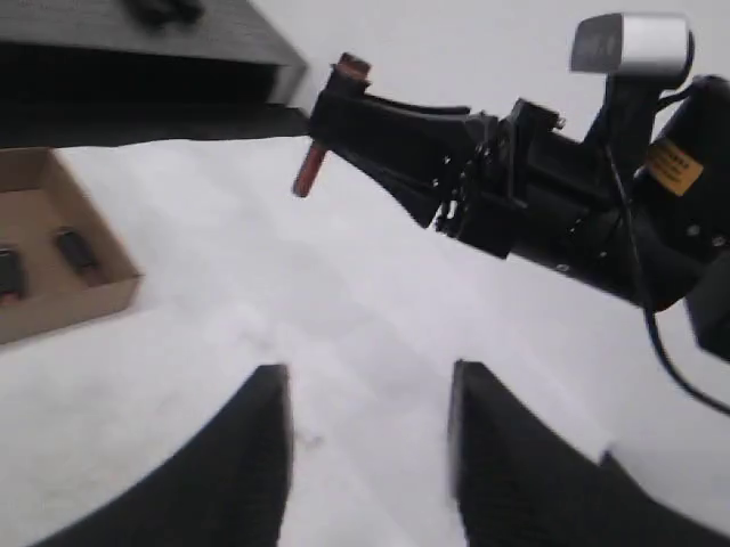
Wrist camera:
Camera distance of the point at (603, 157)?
About 276 millimeters.
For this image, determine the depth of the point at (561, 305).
Depth: 733 millimeters.
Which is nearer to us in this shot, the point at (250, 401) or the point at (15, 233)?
The point at (250, 401) sits closer.
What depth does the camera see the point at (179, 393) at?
Around 474 millimeters.
